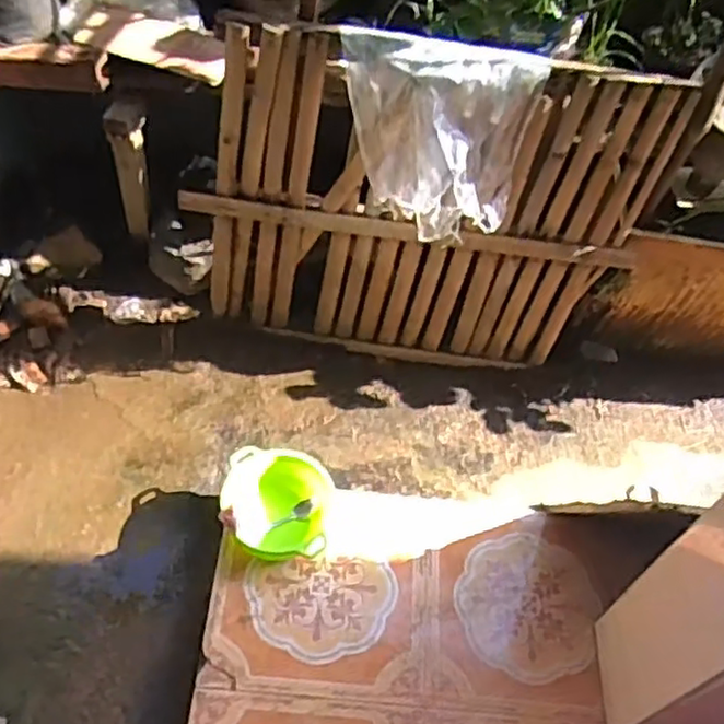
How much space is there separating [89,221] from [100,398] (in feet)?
1.542

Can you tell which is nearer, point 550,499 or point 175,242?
point 550,499

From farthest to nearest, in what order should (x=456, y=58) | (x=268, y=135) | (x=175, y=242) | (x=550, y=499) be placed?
(x=175, y=242), (x=550, y=499), (x=268, y=135), (x=456, y=58)

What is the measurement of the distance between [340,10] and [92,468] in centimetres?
115.2

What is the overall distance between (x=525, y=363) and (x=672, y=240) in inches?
17.52

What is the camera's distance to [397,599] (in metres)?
1.435

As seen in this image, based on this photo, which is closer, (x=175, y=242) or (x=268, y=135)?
(x=268, y=135)

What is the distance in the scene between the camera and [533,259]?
1621 millimetres

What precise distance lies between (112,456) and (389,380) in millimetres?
665

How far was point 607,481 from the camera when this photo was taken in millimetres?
1702

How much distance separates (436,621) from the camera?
141.4cm

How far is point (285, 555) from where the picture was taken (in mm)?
1440

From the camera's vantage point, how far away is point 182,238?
1.806 metres

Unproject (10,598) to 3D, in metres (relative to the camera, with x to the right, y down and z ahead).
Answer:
(-0.669, 0.451, 1.431)

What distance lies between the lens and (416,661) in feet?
4.462

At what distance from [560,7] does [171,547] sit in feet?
4.430

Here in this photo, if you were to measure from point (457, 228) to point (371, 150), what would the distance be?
0.805 feet

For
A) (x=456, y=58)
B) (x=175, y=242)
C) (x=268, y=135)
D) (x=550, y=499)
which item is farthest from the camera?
(x=175, y=242)

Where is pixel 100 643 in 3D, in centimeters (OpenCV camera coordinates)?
(-48.8, 52.5, 140.2)

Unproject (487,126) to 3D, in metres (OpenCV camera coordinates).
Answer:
(0.231, -0.435, 1.387)

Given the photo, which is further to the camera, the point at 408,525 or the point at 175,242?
the point at 175,242

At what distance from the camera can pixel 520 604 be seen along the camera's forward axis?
57.49 inches

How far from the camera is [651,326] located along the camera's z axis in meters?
1.753
